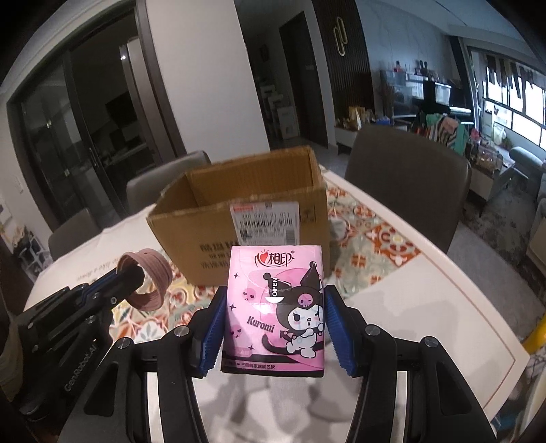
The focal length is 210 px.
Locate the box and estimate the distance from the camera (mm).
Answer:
(238, 218), 228 mm

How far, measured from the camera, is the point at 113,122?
2.303m

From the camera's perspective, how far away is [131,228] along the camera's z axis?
562mm

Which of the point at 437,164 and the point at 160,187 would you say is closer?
the point at 437,164

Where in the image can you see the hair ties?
(149, 286)

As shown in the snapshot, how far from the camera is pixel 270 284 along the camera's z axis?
0.105 metres

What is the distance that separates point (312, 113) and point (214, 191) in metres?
3.007

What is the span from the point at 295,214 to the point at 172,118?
1.372 metres

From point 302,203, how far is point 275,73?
155.72 inches

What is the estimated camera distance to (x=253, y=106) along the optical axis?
1255 mm

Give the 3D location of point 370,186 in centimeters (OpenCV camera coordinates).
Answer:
(24.6, -12.7, 50.0)

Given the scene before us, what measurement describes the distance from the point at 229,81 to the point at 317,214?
137.1cm

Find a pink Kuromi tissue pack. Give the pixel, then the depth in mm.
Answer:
(273,303), 100 mm

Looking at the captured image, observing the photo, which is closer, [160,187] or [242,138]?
[160,187]

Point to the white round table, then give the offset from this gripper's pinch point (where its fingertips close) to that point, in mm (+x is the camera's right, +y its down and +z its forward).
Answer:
(427, 296), offset (211, 51, 102)

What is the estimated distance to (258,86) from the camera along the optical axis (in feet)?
10.766

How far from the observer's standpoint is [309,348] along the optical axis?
8.8cm

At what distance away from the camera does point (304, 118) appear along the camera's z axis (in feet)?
9.927

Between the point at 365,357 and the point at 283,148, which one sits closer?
the point at 365,357

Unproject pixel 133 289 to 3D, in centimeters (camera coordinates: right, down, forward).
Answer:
(-10.4, 4.0, 12.4)

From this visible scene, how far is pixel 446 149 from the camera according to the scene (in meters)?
0.299
